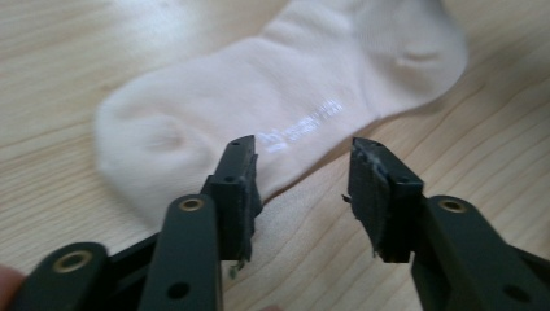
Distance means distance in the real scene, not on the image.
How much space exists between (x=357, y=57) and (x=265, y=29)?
0.056m

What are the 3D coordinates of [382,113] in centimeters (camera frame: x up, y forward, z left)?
(2.2, 14.9, -5.6)

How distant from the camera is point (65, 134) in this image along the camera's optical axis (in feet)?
0.397

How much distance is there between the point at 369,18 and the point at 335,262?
0.452 ft

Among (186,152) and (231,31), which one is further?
(231,31)

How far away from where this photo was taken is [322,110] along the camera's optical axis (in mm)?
140

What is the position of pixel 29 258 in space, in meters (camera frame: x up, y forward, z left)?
(-0.036, 0.099, 0.087)

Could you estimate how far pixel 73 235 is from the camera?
10.4 centimetres

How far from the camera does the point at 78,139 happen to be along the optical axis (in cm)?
12.1

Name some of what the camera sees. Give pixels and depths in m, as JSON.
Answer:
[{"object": "sock", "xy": [273, 97], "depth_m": 0.140}]

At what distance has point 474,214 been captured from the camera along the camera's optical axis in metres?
0.065

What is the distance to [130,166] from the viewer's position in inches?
4.34

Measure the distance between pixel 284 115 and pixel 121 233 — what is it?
0.281ft

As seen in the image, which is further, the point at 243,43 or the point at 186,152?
the point at 243,43

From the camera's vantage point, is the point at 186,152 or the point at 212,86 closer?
the point at 186,152

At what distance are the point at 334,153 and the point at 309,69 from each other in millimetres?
49

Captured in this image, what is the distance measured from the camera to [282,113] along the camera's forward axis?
137mm

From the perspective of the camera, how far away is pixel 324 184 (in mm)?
127
